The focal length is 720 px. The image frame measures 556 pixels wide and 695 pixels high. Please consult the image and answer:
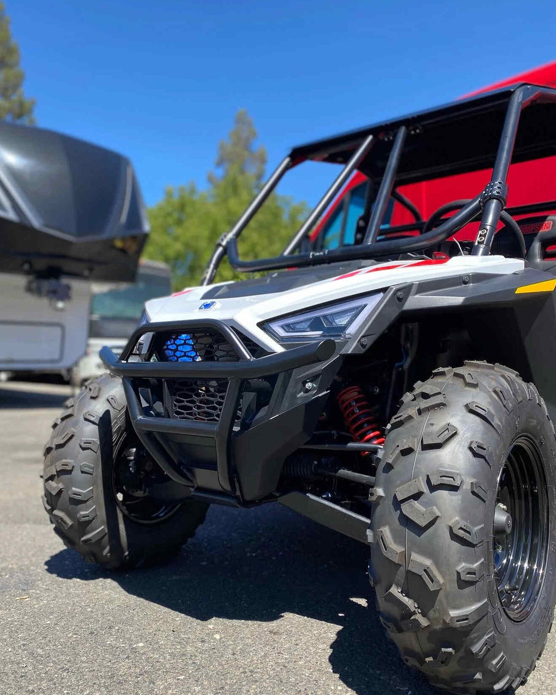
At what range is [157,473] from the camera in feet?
11.1

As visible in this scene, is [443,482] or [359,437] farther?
[359,437]

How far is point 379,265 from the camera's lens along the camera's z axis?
275 cm

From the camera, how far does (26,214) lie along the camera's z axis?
8731mm

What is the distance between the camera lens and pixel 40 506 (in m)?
5.00

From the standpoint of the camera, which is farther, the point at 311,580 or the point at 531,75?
the point at 531,75

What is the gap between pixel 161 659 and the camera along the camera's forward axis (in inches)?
101

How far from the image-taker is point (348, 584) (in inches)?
133

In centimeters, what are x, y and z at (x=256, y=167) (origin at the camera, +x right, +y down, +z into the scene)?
(-194, -1598, 6389)

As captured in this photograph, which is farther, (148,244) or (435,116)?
(148,244)

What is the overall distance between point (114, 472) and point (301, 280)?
4.13ft

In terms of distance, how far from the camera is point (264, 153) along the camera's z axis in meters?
64.1

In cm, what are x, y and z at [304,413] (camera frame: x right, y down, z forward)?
(9, 23, 243)

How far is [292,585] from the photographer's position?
3363 millimetres

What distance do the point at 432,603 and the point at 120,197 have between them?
867 cm

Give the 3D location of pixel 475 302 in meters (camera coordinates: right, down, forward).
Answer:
(0.68, -0.16, 2.48)

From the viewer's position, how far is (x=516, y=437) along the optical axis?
243 cm

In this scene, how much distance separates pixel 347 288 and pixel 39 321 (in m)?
8.61

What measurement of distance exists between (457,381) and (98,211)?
789 cm

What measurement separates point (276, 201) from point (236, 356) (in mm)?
26797

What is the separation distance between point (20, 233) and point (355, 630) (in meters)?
7.43

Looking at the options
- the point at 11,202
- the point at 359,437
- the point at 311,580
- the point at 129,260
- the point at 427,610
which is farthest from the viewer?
the point at 129,260

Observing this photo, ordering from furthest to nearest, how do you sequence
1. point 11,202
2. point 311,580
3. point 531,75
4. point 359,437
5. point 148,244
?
point 148,244 → point 11,202 → point 531,75 → point 311,580 → point 359,437
